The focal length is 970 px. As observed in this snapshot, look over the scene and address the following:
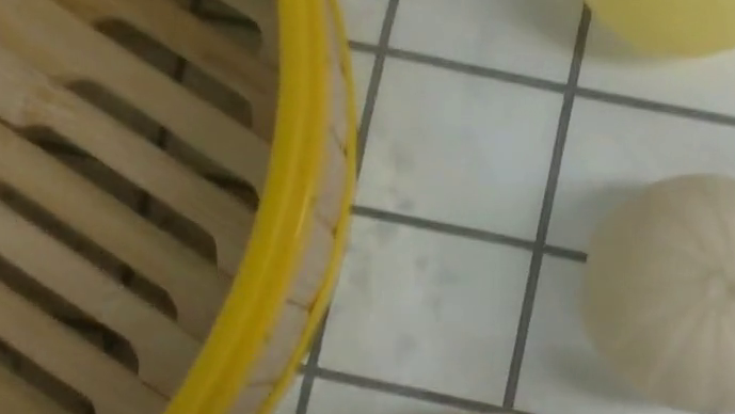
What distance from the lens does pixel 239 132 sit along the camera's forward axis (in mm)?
215

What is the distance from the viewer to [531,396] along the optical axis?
0.224 metres

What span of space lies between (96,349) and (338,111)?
2.86 inches

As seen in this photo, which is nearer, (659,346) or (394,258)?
(659,346)

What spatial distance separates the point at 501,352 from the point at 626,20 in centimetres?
8.2

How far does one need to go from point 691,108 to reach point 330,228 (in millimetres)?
95

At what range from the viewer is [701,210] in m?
0.195

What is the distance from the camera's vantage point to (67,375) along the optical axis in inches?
8.29

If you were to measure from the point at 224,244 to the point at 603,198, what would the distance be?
0.091 m

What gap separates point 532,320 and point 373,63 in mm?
75

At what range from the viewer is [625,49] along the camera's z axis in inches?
9.40

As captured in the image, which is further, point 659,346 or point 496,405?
point 496,405

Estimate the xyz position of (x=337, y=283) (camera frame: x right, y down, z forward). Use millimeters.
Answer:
(-7, 19, 235)

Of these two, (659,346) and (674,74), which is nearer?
(659,346)

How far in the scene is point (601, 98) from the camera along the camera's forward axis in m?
0.237

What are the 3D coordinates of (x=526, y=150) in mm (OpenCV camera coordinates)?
(39, -14, 236)

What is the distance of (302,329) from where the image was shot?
0.217 meters

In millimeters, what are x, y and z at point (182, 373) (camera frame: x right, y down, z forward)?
(-39, 35, 207)

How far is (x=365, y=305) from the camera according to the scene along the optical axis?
233mm

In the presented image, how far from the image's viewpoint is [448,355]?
0.749ft

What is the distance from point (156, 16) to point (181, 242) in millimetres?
51
